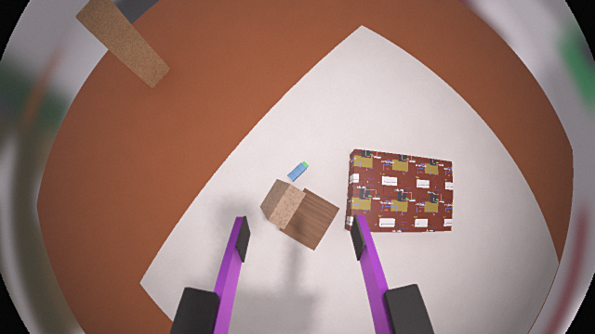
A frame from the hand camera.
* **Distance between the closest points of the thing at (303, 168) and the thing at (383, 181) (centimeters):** 9
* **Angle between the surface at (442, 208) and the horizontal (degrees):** 0
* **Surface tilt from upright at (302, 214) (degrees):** 90
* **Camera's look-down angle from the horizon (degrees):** 78
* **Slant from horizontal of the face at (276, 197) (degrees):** 66
